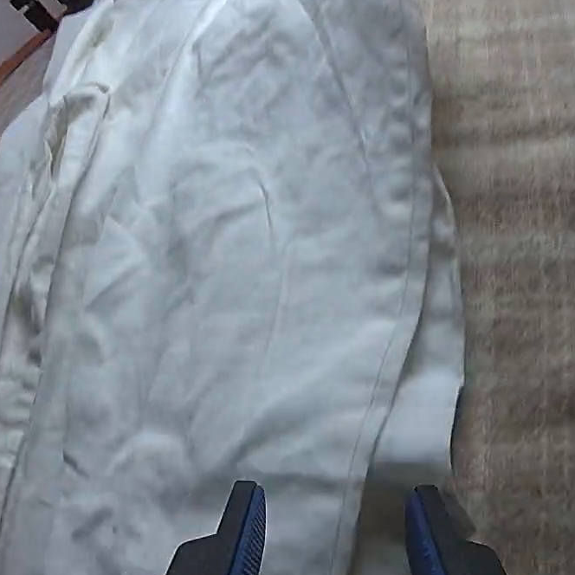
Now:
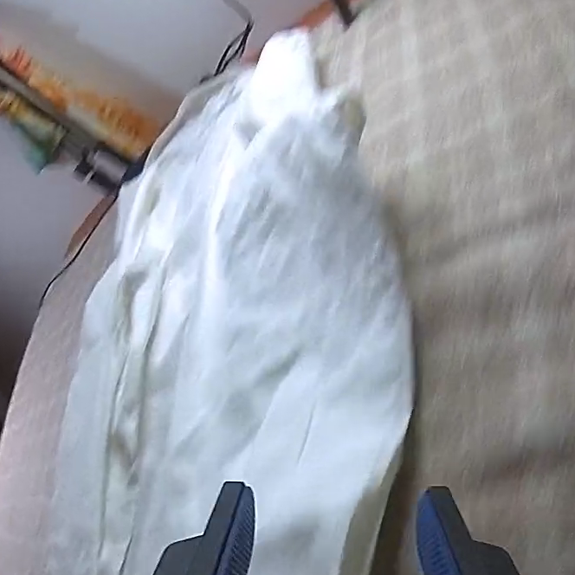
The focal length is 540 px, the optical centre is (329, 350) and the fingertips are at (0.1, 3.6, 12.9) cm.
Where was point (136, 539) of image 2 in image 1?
[35, 429]
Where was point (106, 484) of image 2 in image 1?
[0, 356]
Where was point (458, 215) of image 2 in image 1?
[532, 99]
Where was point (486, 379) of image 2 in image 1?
[573, 287]
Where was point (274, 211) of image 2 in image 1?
[272, 41]
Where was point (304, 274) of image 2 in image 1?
[292, 114]
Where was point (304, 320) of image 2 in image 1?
[282, 167]
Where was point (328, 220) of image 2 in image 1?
[345, 58]
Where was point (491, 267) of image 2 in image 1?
out of view
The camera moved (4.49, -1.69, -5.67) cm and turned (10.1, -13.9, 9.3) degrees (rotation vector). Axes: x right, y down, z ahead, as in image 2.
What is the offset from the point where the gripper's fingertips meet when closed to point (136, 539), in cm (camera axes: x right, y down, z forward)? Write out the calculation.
In image 1: (35, 429)
Lens distortion: too large to triangulate
Estimated depth ~ 27.6 cm
Right of the camera ~ -10.9 cm
Down from the camera ~ 10.6 cm
From the fingertips = (right, down, depth) - fingertips = (-10.9, 10.6, 27.6) - (0.1, 3.6, 12.9) = (-11.0, 7.0, 14.7) cm
If I closed now, would that point be between the fingertips? no
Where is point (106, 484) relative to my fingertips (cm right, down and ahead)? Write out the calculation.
In image 1: (0, 356)
Lens distortion: too large to triangulate
Estimated depth ~ 33.2 cm
Right of the camera ~ -15.0 cm
Down from the camera ~ 9.0 cm
From the fingertips = (right, down, depth) - fingertips = (-15.0, 9.0, 33.2) - (0.1, 3.6, 12.9) = (-15.1, 5.4, 20.3) cm
If I closed now, would that point be between the fingertips? no
